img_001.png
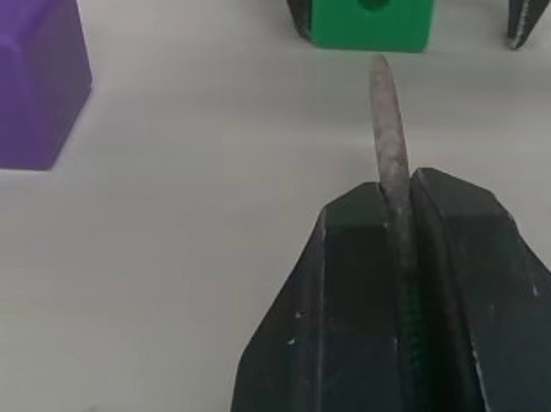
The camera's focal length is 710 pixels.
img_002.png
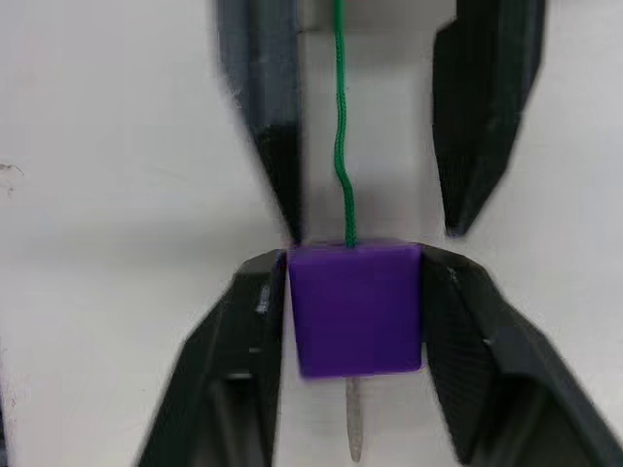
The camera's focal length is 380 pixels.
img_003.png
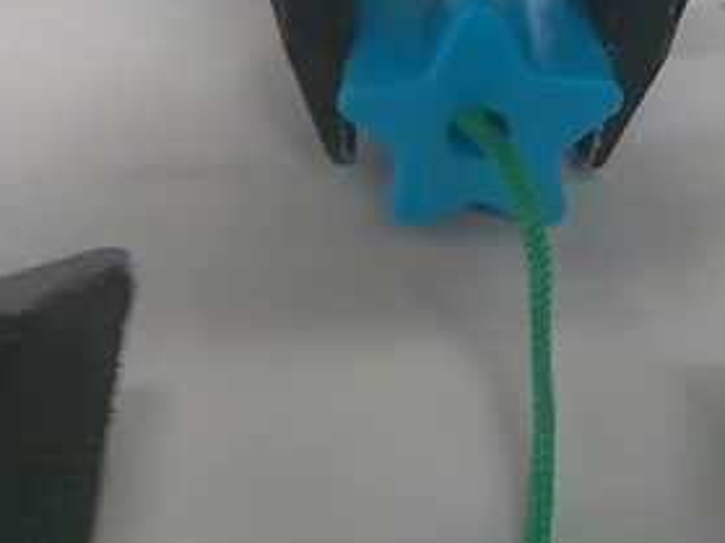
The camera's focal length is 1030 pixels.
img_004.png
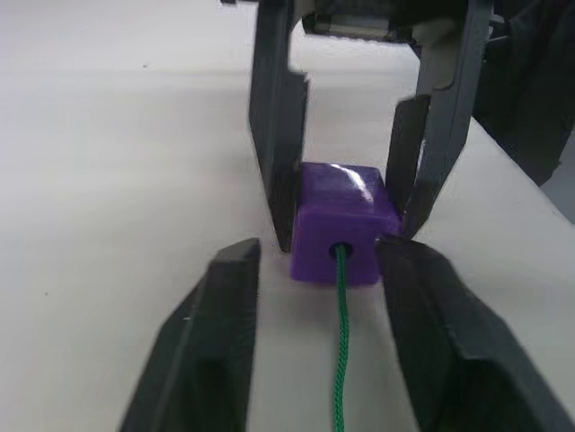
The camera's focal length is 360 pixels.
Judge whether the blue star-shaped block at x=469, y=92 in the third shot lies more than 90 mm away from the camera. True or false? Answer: True.
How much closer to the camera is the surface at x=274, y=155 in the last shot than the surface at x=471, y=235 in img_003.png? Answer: 37 mm.
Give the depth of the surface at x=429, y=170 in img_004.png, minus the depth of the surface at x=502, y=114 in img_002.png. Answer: 23 mm.
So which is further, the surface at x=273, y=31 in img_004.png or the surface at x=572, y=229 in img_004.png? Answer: The surface at x=572, y=229 in img_004.png.
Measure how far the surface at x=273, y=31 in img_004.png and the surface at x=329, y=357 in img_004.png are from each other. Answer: 89 mm.
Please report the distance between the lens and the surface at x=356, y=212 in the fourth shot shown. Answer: 98 mm.
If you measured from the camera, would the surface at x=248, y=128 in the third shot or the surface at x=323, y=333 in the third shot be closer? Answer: The surface at x=323, y=333 in the third shot.
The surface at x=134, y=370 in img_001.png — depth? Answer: 108 mm.
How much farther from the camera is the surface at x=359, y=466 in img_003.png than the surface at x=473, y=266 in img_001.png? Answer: 45 mm.
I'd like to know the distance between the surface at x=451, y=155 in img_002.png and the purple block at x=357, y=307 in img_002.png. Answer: 41 mm.
